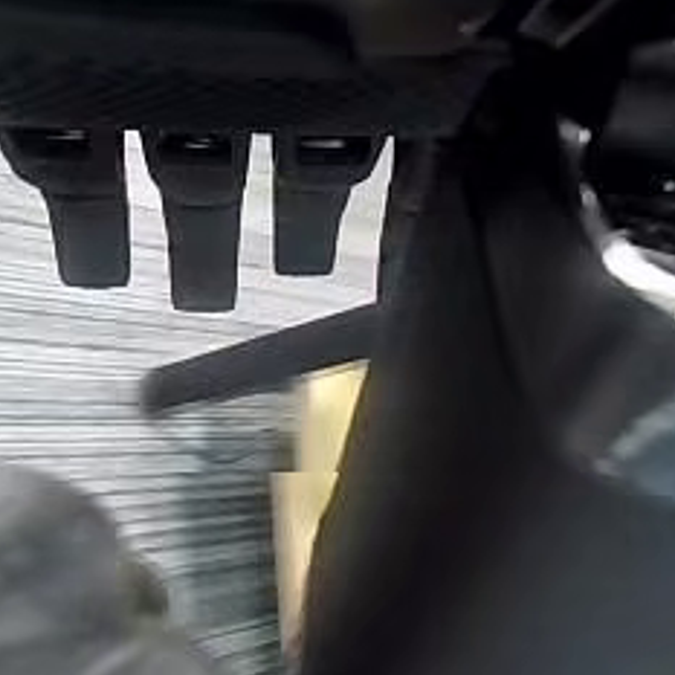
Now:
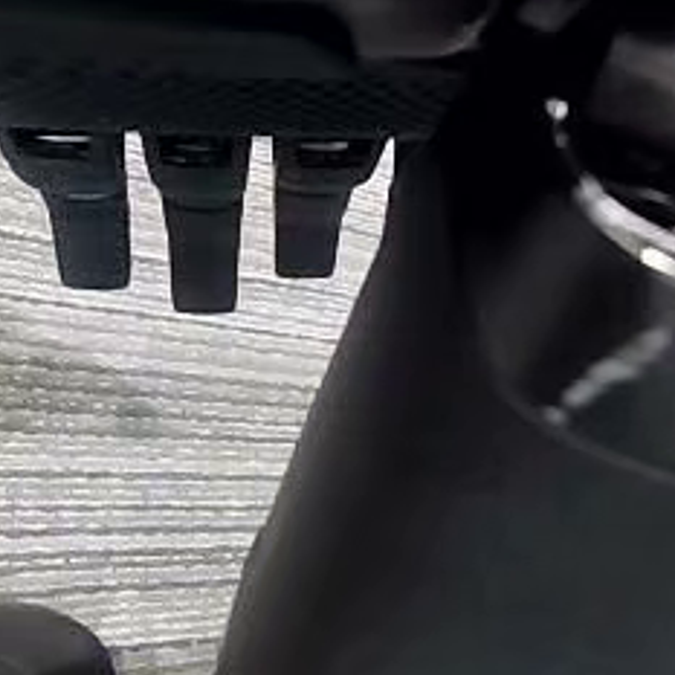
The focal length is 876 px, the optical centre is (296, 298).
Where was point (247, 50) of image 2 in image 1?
on the gripper
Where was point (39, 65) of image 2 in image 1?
on the gripper
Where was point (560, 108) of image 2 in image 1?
on the gripper
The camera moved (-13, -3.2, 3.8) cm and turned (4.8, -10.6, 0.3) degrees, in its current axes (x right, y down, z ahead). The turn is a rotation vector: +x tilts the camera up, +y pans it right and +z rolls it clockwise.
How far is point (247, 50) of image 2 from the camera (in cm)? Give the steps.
Same point in image 1: it moves with the camera, so can't triangulate
Depth ≈ 6.1 cm
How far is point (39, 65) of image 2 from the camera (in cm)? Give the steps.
Same point in image 1: it moves with the camera, so can't triangulate
Depth ≈ 6.5 cm
